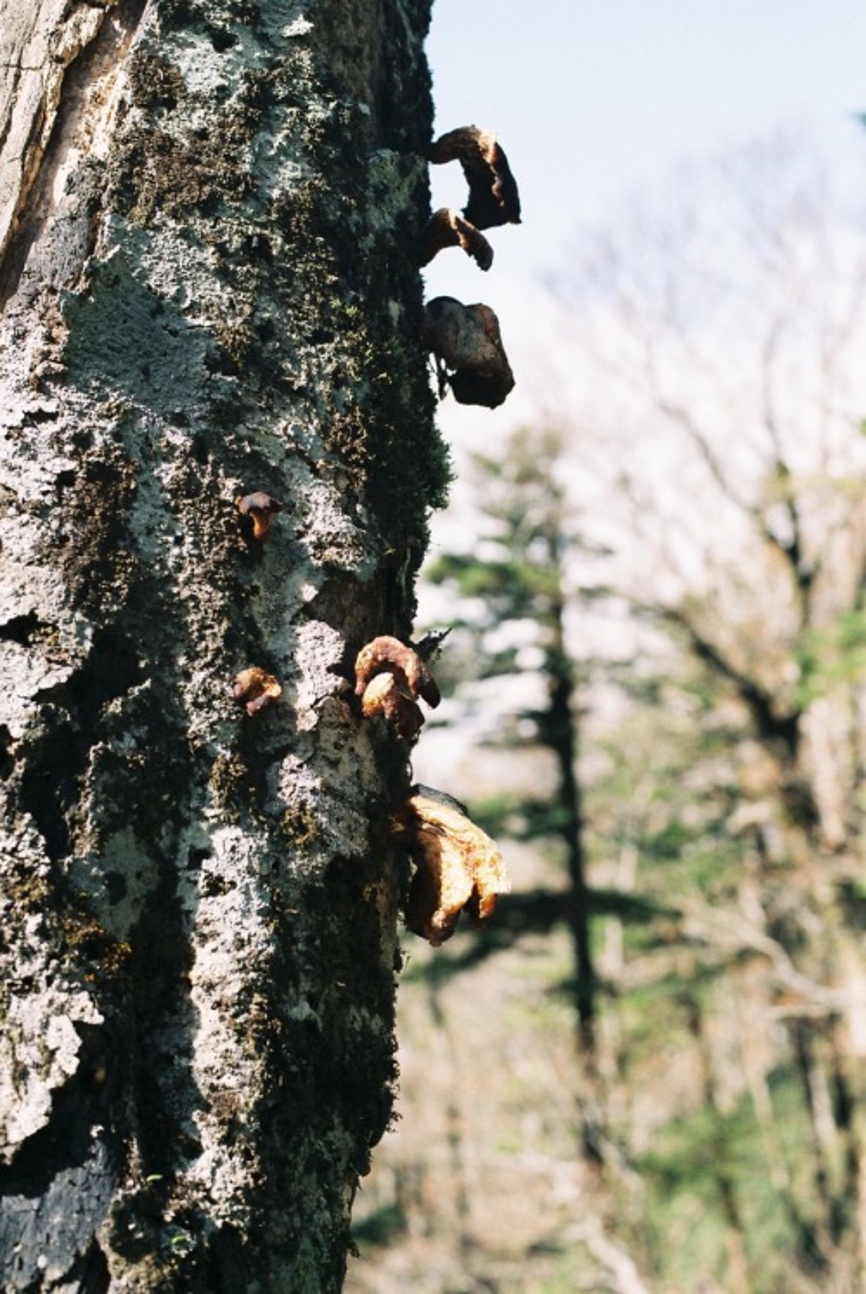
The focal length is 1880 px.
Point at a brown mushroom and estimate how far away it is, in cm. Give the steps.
Position in the image: (447, 865)
Edges: (426, 789), (452, 932)
Span in pixels = √((452 - 426)² + (932 - 789)²) = 145 px
True span ≈ 8.0 cm
Distance = focal length · true span / span in pixels = 1880 · 8.0 / 145 = 103.7 cm
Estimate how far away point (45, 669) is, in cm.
91.0
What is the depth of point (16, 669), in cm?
90.5
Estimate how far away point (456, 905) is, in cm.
103.0
